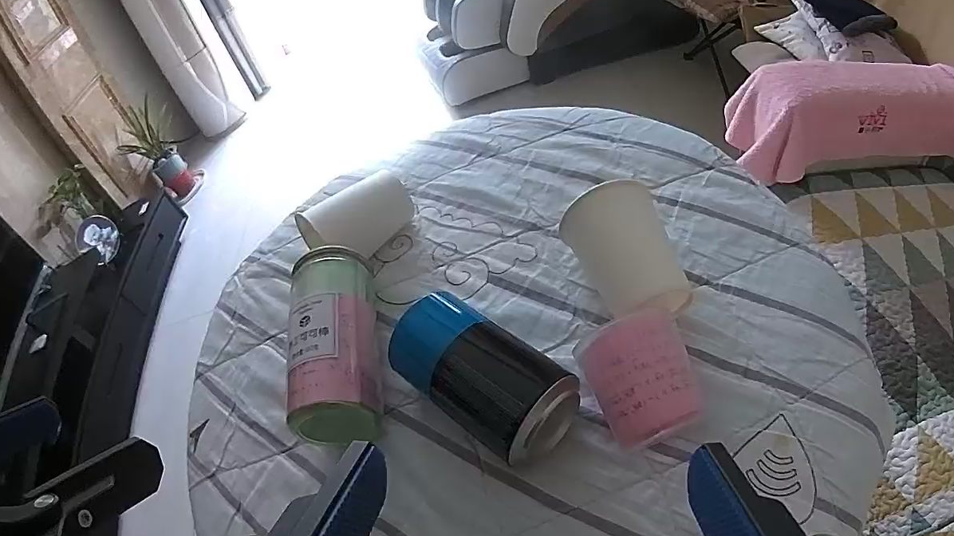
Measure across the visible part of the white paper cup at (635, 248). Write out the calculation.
True size ≈ 6.0 cm
Endpoints: (585, 270), (666, 236)
Size in the image = sqrt((666 - 585)^2 + (270 - 236)^2) = 88 px
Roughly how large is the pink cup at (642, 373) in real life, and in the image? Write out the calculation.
True size ≈ 7.1 cm
Endpoints: (616, 319), (671, 433)
Size in the image = sqrt((671 - 616)^2 + (433 - 319)^2) = 127 px
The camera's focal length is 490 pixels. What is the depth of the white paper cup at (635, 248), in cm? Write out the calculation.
Depth = focal length * true size / size in the image = 490 * 6.0 / 88 = 33.4 cm
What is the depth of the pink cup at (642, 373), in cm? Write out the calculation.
Depth = focal length * true size / size in the image = 490 * 7.1 / 127 = 27.4 cm
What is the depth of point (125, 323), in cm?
125.7
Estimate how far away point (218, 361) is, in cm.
38.2
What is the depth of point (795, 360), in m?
0.30
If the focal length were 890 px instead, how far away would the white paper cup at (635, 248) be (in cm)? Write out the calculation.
Depth = focal length * true size / size in the image = 890 * 6.0 / 88 = 60.7 cm
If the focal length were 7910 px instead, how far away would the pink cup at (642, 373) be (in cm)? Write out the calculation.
Depth = focal length * true size / size in the image = 7910 * 7.1 / 127 = 442.2 cm
